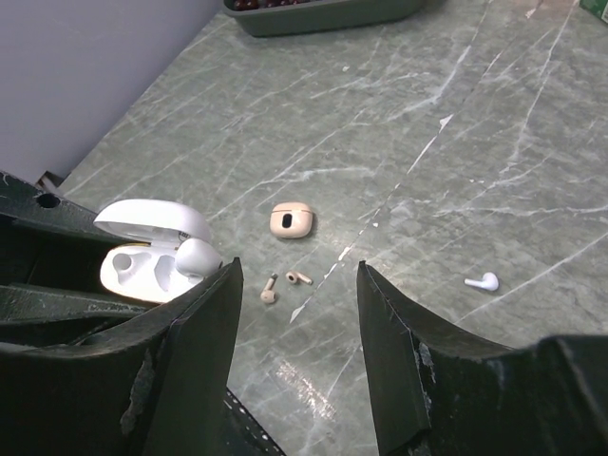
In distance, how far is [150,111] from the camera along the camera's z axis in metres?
0.660

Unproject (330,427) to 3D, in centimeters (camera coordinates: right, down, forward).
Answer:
(2.0, 20.6, 37.8)

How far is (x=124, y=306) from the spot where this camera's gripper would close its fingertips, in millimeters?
79

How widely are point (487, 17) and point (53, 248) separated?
579 mm

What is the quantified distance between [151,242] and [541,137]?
43.8cm

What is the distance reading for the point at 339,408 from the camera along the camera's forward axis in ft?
1.255

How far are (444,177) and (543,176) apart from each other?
10.5 cm

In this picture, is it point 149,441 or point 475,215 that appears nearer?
point 149,441

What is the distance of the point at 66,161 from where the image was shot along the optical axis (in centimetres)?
68.0

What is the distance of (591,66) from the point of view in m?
0.439

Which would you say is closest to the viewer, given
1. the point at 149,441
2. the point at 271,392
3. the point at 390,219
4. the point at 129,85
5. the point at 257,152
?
the point at 149,441

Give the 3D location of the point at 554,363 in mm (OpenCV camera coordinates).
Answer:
(22, 12, 33)

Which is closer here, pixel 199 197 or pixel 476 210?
pixel 476 210

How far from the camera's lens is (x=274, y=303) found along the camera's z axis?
0.449 meters

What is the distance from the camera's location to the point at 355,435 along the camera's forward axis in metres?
0.369

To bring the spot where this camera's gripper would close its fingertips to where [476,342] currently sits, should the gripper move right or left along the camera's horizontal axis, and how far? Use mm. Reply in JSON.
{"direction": "right", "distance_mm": 38}

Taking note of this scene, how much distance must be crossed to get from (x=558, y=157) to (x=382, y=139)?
201mm

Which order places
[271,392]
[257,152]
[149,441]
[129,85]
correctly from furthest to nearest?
[129,85] > [257,152] > [271,392] > [149,441]

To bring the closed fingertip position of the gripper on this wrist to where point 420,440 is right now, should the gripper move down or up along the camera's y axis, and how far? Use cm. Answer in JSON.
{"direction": "down", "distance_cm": 2.2}

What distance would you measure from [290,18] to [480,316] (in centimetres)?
50.0

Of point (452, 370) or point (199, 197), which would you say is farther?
point (199, 197)

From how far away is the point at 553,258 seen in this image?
0.374 meters

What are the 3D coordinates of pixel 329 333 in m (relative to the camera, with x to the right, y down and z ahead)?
(0.020, 0.120, 0.415)

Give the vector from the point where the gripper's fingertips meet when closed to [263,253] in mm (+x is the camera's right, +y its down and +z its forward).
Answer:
(-55, 16, 330)

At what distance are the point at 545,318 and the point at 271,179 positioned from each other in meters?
0.360

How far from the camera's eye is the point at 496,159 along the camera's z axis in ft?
1.418

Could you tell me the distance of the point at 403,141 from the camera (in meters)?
0.479
